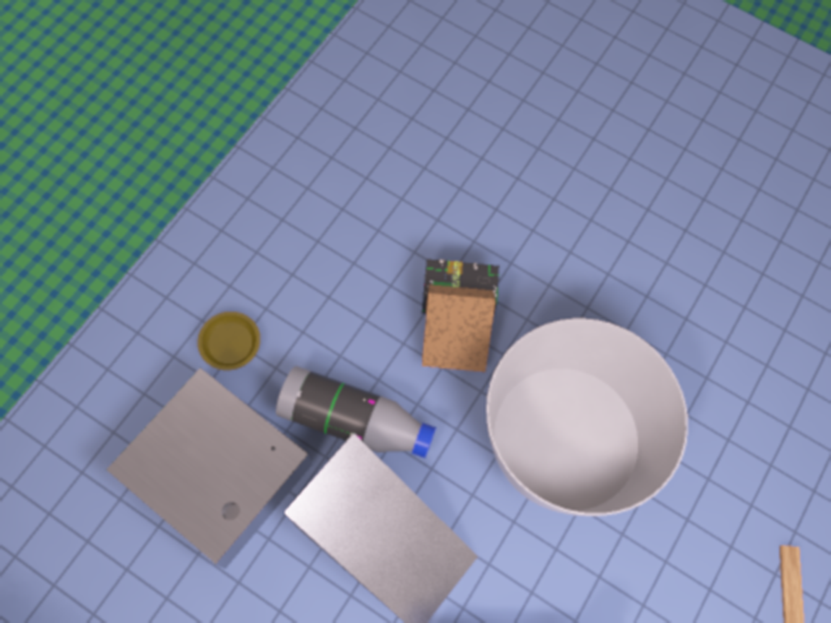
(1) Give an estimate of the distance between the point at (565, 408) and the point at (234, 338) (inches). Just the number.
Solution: 12.7
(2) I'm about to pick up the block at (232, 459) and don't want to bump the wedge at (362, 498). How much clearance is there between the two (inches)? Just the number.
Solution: 0.9
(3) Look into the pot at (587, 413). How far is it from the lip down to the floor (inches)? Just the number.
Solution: 3.6
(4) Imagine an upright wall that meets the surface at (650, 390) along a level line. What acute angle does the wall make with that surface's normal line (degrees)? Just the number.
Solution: 80
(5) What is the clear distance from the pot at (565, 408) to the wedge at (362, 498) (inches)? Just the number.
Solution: 2.6
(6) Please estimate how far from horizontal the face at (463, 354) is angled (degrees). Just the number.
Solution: 45
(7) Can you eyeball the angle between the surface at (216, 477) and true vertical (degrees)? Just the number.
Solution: 90
